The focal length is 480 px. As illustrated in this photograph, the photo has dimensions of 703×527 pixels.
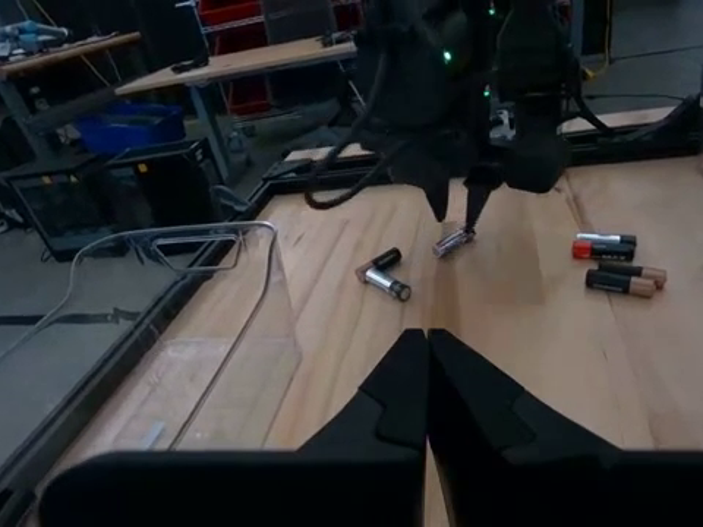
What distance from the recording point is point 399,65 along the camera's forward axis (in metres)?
0.292

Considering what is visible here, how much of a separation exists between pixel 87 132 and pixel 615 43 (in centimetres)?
383.4

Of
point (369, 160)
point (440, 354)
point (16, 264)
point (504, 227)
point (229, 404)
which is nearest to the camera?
point (440, 354)

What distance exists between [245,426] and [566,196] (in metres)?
0.404

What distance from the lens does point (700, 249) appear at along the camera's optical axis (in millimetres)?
386

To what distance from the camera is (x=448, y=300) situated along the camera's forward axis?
40.2 cm

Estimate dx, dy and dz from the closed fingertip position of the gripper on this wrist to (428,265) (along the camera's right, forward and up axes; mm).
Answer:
(58, 346, 18)

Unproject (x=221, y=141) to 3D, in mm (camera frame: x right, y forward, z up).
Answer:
(-855, 3203, 812)

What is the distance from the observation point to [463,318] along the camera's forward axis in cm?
37.9

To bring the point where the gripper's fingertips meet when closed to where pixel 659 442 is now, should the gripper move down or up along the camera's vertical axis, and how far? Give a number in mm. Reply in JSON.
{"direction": "down", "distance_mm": 81}

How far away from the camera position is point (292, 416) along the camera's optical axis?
332 millimetres

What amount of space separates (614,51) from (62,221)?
3987 mm

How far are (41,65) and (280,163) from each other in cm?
306.6

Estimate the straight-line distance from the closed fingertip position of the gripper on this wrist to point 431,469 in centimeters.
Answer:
19.5

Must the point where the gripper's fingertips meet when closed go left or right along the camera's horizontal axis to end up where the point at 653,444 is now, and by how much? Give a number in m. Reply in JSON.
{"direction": "right", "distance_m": 0.154}

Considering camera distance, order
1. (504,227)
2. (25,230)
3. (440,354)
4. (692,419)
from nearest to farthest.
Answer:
(440,354) → (692,419) → (504,227) → (25,230)

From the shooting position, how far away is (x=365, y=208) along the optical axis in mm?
589

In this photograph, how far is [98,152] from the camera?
2.793 m

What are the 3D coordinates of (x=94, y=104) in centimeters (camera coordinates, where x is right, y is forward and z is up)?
(-170.9, 324.9, 106.0)

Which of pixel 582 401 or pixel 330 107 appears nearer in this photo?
pixel 582 401

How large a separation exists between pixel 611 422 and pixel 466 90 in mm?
235

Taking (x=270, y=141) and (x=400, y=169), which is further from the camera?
(x=270, y=141)

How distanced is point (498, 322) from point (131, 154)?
96.84 inches

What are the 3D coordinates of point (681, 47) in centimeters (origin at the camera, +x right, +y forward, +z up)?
(249.9, 343.0, 163.7)

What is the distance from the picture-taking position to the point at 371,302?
42.4 centimetres

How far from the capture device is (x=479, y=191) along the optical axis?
400 mm
